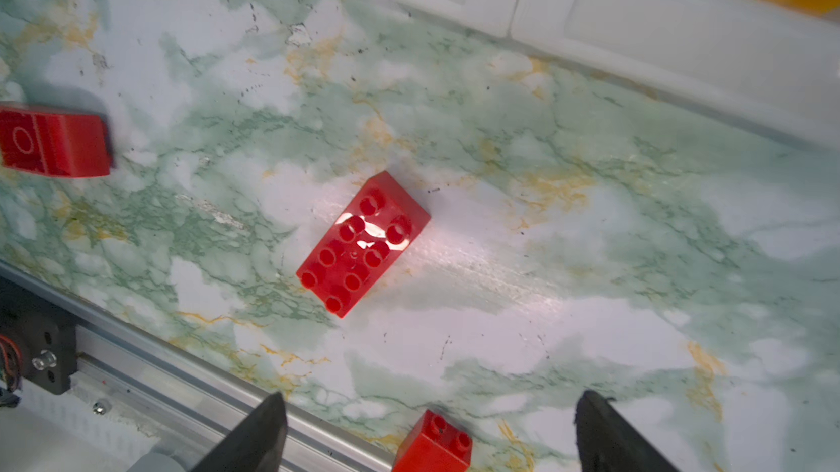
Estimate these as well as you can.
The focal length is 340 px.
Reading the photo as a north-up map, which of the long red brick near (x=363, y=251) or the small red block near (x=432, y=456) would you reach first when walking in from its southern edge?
The small red block
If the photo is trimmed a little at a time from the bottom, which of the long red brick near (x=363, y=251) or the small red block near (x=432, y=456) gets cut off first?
The small red block
